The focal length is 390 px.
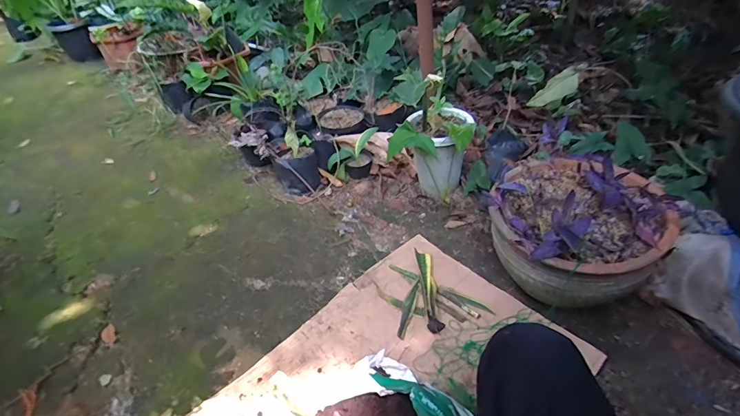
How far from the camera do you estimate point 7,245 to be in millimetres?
1202

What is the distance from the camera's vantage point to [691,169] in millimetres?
1021

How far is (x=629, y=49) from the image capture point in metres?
1.528

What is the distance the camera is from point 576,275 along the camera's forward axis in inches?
27.39

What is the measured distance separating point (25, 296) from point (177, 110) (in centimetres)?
98.5

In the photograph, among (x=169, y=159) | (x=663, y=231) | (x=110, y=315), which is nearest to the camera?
(x=663, y=231)

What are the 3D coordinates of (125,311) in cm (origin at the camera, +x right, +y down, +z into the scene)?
(-62.6, 26.6, 99.2)

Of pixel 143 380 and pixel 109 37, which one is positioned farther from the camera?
pixel 109 37

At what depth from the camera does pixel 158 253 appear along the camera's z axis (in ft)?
3.733

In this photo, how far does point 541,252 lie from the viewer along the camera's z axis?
71.5 centimetres

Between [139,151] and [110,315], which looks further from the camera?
[139,151]

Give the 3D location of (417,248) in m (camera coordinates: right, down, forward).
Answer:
(0.128, 0.108, 1.035)

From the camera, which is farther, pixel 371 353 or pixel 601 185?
pixel 371 353

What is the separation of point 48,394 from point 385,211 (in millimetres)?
905

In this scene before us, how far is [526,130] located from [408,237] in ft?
2.337

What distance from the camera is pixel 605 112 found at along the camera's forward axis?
1.349m

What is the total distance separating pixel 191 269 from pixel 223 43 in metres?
1.131

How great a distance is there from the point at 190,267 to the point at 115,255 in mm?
251

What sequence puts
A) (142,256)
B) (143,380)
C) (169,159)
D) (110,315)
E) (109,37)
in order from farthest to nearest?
1. (109,37)
2. (169,159)
3. (142,256)
4. (110,315)
5. (143,380)

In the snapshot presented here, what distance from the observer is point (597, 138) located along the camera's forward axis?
3.714 feet

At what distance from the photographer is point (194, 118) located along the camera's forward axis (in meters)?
1.692

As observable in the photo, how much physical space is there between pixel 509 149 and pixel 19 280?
1.523 metres

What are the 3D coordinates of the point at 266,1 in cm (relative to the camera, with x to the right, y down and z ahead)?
(-57.6, -115.3, 216.4)
